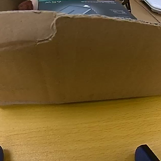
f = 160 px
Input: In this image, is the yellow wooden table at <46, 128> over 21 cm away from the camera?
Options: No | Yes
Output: No
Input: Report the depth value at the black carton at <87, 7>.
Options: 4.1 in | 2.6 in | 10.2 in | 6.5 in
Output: 6.5 in
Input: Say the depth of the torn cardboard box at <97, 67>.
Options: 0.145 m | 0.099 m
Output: 0.099 m
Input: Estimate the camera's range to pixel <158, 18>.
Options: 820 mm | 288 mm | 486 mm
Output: 288 mm
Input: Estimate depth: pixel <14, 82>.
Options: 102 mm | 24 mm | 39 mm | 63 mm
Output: 102 mm
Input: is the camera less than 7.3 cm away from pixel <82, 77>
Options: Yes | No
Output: No
